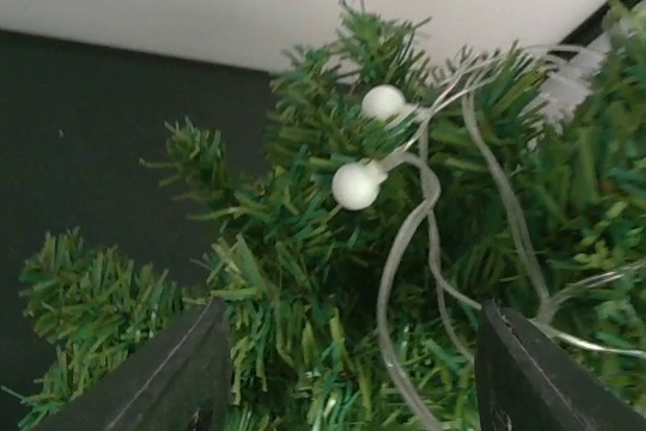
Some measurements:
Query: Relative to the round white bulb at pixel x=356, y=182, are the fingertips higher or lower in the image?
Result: lower
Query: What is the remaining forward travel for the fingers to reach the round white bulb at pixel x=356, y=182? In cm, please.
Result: 8.3 centimeters
